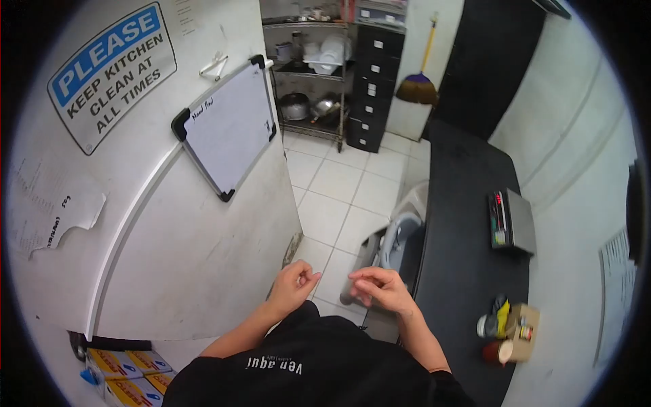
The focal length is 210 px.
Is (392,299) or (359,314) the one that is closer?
(392,299)

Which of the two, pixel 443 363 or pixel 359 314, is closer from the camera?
pixel 443 363

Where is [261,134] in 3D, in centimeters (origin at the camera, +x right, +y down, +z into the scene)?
(-19.7, -24.3, 59.7)

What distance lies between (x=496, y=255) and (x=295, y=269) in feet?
3.058

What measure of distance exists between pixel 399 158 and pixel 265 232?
166.7 centimetres

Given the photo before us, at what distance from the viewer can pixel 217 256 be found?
2.011 feet

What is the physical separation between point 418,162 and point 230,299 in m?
2.145

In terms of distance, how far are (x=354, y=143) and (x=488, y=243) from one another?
1.642 metres

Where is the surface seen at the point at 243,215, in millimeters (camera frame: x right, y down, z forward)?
(-285, 11, 696)

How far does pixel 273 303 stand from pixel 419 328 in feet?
0.929

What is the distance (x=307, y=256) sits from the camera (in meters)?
1.587

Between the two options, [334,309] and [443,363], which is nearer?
[443,363]

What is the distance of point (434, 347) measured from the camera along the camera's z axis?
1.039ft

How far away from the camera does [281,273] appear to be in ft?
1.241

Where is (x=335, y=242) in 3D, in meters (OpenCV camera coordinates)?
(0.082, 0.232, 1.637)

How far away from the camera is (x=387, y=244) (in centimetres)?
84.1

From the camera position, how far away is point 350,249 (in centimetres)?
160.6

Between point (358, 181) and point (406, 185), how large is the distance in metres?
0.487

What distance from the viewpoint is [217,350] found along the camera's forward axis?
0.287 meters

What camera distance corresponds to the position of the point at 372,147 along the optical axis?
2.049 m

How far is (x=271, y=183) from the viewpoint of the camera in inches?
32.89
